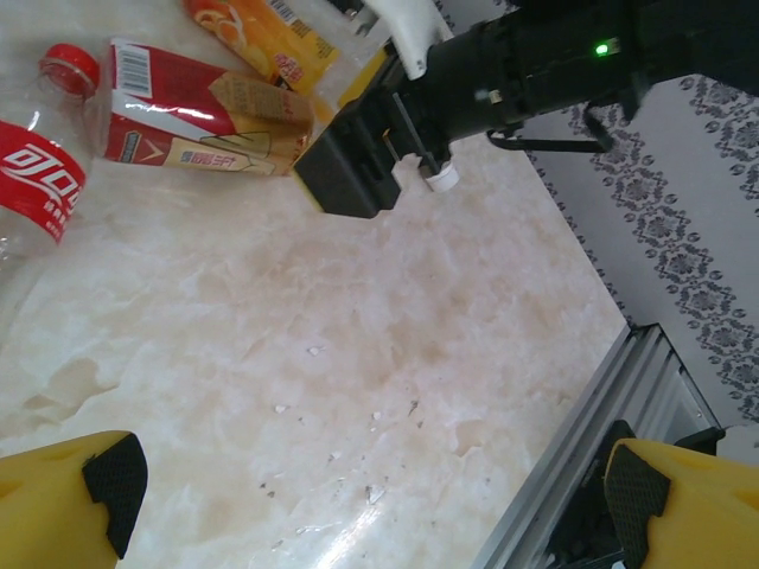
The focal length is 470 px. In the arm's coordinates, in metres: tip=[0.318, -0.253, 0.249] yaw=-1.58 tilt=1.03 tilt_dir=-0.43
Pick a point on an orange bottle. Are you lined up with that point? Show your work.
Orange bottle: at (263, 36)
Spot straight below the gripper: (147, 489)
Gap right in the image ≈ 0.010 m
Gap up in the image ≈ 0.330 m
Image right, in the arm's axes = (cos(yaw), sin(yaw)) = (cos(-1.58), sin(-1.58)) = (-0.009, -1.000)
Image up, in the arm's axes = (-sin(yaw), cos(yaw)) = (1.000, -0.009)
Move = gap right × image right + gap up × image up = 0.010 × (-0.009, -1.000) + 0.330 × (1.000, -0.009) = (0.330, -0.013) m
New position = tip + move = (0.318, -0.253) + (0.330, -0.013) = (0.648, -0.266) m
Distance to move = √(0.330² + (-0.013)²) = 0.330 m
Lined up (within 0.02 m)? 0.330 ≥ 0.02, so no
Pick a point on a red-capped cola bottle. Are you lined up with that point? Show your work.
Red-capped cola bottle: at (33, 178)
Spot straight below the gripper: (147, 489)
Gap right in the image ≈ -0.093 m
Gap up in the image ≈ 0.140 m
Image right, in the arm's axes = (cos(yaw), sin(yaw)) = (cos(-1.58), sin(-1.58)) = (-0.009, -1.000)
Image up, in the arm's axes = (-sin(yaw), cos(yaw)) = (1.000, -0.009)
Move = gap right × image right + gap up × image up = -0.093 × (-0.009, -1.000) + 0.140 × (1.000, -0.009) = (0.141, 0.092) m
New position = tip + move = (0.318, -0.253) + (0.141, 0.092) = (0.459, -0.161) m
Distance to move = √(0.141² + 0.092²) = 0.168 m
Lined up (within 0.02 m)? 0.168 ≥ 0.02, so no
